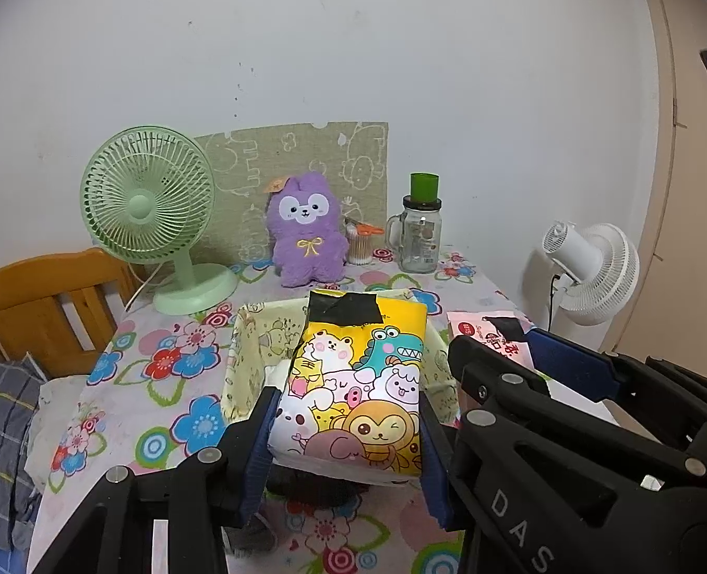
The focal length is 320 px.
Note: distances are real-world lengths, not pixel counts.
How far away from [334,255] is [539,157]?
24.41 inches

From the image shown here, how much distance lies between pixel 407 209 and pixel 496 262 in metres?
0.398

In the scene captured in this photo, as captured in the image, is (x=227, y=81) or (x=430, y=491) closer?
(x=430, y=491)

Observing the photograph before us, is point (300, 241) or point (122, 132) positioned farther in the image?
point (300, 241)

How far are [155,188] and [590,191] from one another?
1122mm

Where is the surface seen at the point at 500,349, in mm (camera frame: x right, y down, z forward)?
(68, 28, 136)

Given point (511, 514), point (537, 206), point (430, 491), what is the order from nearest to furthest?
point (511, 514) < point (430, 491) < point (537, 206)

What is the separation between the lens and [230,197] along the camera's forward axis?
0.617 metres

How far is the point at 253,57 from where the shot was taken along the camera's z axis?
48.6 cm

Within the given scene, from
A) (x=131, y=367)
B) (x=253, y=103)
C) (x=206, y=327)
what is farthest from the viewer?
(x=253, y=103)

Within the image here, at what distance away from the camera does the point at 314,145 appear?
1.989ft

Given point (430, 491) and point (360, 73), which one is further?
point (360, 73)

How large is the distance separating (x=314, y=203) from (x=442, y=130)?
33.8 cm

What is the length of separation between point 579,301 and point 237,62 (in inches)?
37.49

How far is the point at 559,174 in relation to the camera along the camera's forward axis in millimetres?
740

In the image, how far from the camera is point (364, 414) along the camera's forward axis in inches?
3.85

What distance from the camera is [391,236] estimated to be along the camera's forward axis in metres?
0.630

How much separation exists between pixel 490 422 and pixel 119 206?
0.485 metres

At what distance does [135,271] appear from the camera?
23.54 inches

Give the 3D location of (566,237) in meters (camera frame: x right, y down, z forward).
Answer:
(0.512, -0.128, 0.643)

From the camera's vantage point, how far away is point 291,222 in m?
0.566

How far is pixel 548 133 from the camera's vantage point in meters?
0.675

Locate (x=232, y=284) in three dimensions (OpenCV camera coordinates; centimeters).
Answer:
(-22.8, -0.6, 57.8)
